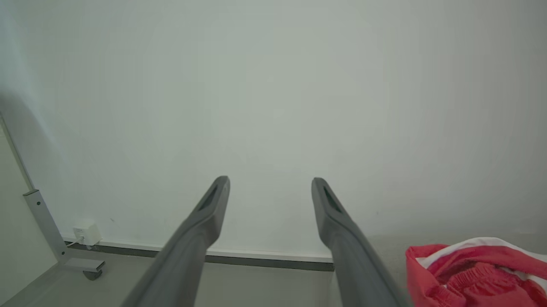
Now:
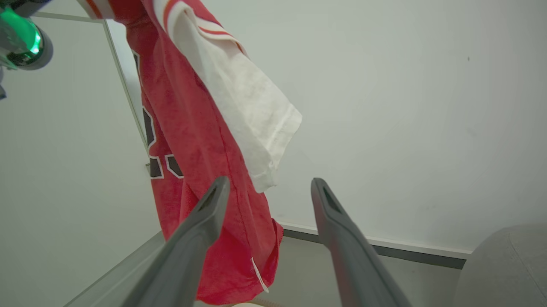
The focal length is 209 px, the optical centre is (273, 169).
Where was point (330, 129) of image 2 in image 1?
[227, 158]
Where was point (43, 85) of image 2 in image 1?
out of view
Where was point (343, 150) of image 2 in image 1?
[239, 177]
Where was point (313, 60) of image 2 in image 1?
[208, 95]
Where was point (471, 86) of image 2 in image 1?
[331, 130]
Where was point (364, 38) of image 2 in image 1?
[251, 82]
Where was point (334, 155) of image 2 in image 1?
[232, 182]
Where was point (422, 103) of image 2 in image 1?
[298, 141]
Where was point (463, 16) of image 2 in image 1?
[323, 76]
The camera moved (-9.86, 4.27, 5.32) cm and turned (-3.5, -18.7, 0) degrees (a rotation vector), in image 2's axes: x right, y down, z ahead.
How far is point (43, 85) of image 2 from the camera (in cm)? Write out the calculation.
In image 1: out of view, so can't triangulate
Estimated depth ≈ 55.0 cm
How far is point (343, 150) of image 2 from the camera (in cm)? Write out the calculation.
In image 1: (239, 177)
Lens distortion: small
Corrected for the turn = (239, 177) rotated by (3.5, 18.7, 0) degrees = (308, 164)
Disparity in x = 308 - 343 = -35 px
Pixels from centre = 308 - 273 = 35 px
Depth = (focal length · move right - pixels from centre · move ahead) / disparity = (209 · (-9.86) - 35 · 5.32) / (-35) = (-2060.74 - 186.2) / (-35) = -2246.94 / (-35) = 64.2 cm
